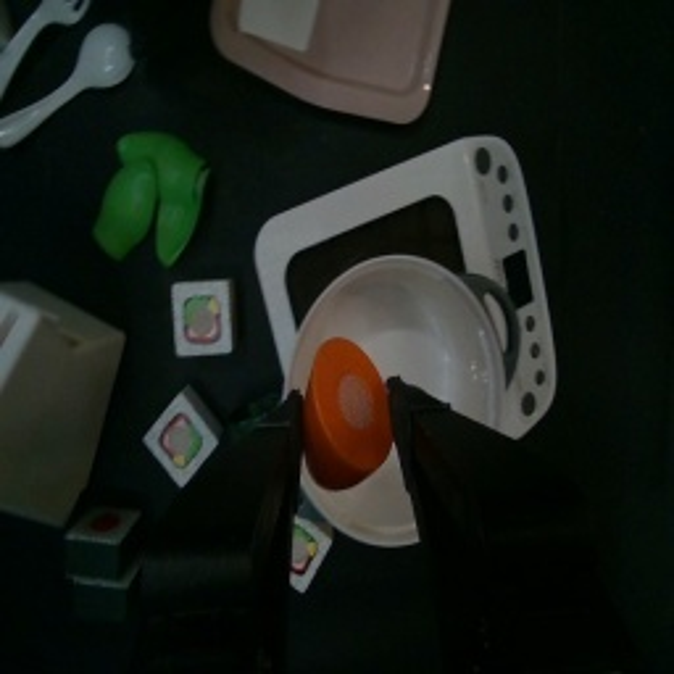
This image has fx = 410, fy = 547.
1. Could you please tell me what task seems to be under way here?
Placing an orange item into a white pan
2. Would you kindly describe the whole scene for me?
A black gripper holds an orange object over a white bowl-shaped pan with a gray handle, which sits on a white toy-like stove frame with round gray markings. Around it on a dark surface are small white blocks with colorful pictures, a green curved object, white utensils, a pale pink tray and a whitish container. The lighting is quite dim.
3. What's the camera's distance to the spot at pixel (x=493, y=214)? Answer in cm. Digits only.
27.4
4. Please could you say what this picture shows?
It shows a dimly lit, close view of a black gripper holding an orange object above a white pan, with various toy-like kitchen items on a dark surface.
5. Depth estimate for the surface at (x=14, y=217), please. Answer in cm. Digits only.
27.1
